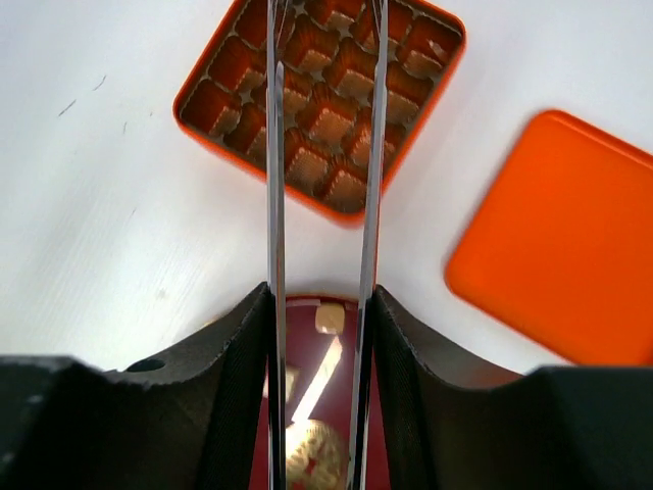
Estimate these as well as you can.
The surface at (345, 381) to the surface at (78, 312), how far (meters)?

0.260 meters.

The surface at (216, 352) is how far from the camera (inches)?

3.3 inches.

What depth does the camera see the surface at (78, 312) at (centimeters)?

37.6 centimeters.

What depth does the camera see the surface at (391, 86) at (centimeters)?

34.9 centimeters.

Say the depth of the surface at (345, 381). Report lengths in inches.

13.6 inches.

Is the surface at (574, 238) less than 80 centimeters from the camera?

Yes.

